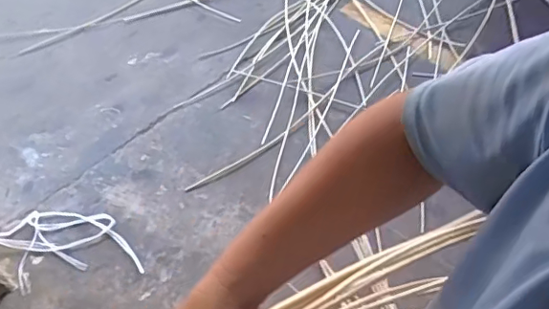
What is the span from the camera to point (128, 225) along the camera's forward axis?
67.02 inches

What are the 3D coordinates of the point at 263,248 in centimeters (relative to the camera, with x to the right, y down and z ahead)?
(-0.9, 7.4, 42.4)

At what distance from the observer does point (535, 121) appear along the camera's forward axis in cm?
31.3

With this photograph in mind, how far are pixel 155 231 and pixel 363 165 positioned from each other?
1337mm

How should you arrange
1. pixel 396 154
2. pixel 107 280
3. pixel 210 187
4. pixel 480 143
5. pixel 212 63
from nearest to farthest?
pixel 480 143 → pixel 396 154 → pixel 107 280 → pixel 210 187 → pixel 212 63

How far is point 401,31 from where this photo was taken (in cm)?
215.7

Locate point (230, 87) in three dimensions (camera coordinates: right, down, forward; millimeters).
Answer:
(-169, -243, 2031)

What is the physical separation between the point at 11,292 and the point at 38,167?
0.49m

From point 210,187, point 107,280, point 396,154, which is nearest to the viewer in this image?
point 396,154

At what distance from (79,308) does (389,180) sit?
133.0 centimetres

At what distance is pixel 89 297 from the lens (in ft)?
5.10

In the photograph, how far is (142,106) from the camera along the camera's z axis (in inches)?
80.65

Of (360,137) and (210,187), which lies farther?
(210,187)

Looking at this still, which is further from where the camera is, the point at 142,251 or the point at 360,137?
the point at 142,251

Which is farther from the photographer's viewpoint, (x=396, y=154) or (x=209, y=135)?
(x=209, y=135)

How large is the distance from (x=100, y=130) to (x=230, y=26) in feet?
2.20

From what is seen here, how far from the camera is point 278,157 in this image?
186.7 cm

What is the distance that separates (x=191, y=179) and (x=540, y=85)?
156.5cm

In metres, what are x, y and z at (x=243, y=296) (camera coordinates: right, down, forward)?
(-0.025, 0.110, 0.415)

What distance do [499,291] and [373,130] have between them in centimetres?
18.2

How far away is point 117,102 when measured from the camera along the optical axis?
2047 millimetres

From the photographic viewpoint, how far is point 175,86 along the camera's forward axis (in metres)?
2.11

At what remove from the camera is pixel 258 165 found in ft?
6.00
